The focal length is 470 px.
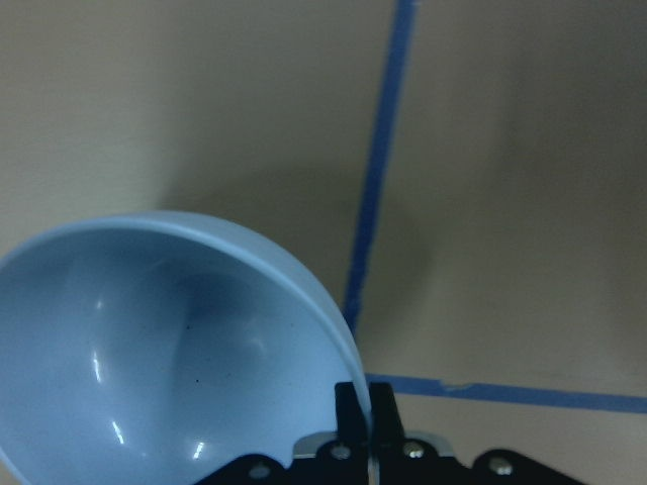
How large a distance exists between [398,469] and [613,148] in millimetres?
197

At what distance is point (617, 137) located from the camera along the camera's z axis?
0.228 metres

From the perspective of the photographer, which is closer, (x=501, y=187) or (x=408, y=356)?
(x=501, y=187)

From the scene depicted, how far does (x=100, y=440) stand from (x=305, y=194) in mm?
135

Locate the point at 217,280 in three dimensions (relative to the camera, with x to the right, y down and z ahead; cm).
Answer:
(-4.9, 1.7, 20.5)

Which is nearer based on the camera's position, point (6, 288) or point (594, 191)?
point (6, 288)

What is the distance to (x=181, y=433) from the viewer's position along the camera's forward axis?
0.203 meters

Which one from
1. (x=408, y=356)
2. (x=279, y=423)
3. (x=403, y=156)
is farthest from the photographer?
(x=408, y=356)

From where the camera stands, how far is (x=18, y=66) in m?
0.211

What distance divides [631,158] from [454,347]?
0.129m

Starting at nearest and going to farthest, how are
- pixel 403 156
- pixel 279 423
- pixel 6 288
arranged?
1. pixel 6 288
2. pixel 279 423
3. pixel 403 156

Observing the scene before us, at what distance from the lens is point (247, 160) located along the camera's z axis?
224mm

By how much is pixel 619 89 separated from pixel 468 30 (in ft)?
0.257

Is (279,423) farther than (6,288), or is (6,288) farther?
(279,423)

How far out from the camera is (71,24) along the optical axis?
208 millimetres

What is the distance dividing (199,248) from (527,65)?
0.168 m

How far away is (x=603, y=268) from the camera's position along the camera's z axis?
0.805 feet

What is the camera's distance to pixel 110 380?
19.4 cm

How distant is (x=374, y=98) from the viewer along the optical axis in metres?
0.219

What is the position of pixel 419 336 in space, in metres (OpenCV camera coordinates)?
(0.046, 0.051, 0.250)

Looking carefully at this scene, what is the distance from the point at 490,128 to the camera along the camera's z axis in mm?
224

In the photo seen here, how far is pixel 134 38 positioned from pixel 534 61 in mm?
181

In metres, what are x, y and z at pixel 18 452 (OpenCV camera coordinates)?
(-0.109, 0.074, 0.164)
